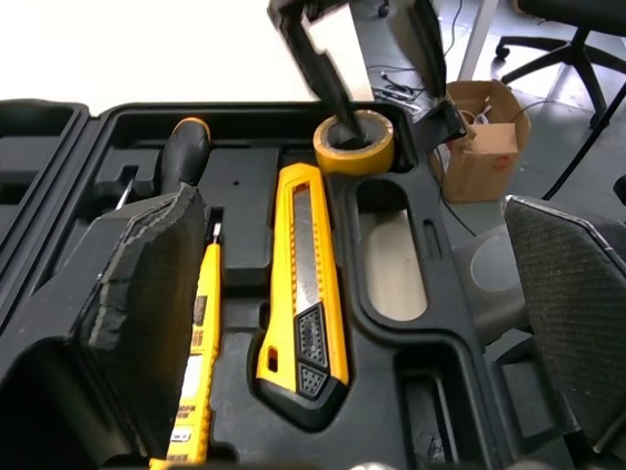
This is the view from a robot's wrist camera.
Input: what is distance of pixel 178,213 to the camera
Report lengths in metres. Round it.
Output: about 0.08 metres
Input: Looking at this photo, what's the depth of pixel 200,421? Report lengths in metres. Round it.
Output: about 0.15 metres
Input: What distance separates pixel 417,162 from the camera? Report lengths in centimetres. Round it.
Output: about 24 centimetres
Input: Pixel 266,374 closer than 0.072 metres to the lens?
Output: nope
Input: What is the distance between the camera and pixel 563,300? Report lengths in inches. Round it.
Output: about 3 inches
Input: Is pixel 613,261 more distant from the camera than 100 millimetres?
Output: nope
